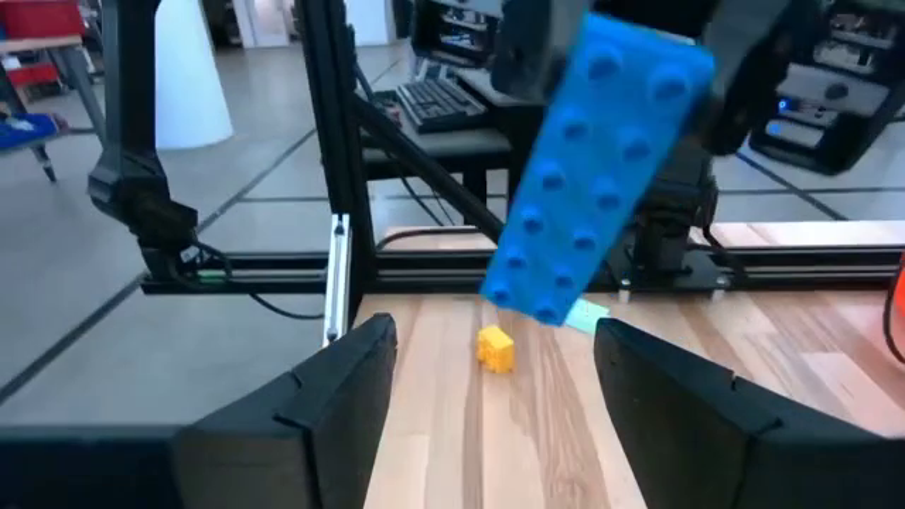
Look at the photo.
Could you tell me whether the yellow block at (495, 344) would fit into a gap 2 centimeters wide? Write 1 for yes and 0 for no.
0
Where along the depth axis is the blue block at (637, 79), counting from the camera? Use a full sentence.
From the look of it, the blue block at (637, 79) is 10.3 centimeters from the camera.
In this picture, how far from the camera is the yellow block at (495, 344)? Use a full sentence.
Relative to the camera, the yellow block at (495, 344) sits at a depth of 43.1 centimeters.
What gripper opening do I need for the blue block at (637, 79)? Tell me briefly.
The blue block at (637, 79) is approximately 2.9 centimeters in width.
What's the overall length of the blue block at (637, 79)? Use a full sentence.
Measured end to end, the blue block at (637, 79) is approximately 7.8 centimeters.
